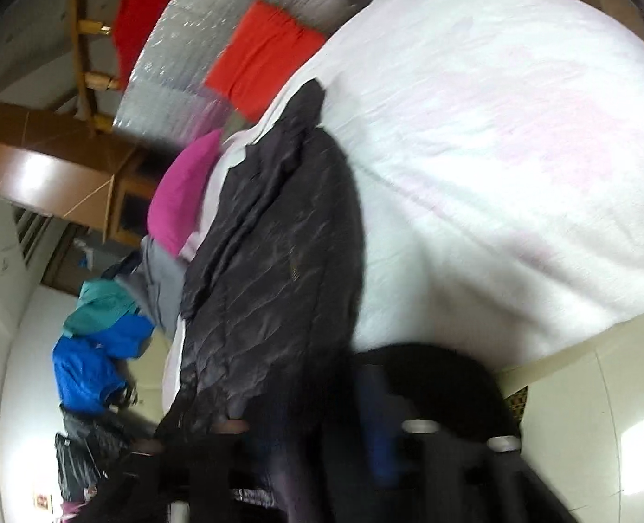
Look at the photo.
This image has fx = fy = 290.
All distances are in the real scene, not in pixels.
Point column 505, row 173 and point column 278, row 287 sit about 0.22 m from each other.
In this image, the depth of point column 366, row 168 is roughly 0.24 m.
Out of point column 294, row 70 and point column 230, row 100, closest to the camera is point column 294, row 70.
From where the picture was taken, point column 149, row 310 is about 0.90 m away.
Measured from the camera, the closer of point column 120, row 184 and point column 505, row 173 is point column 505, row 173.
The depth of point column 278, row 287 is 0.28 m.
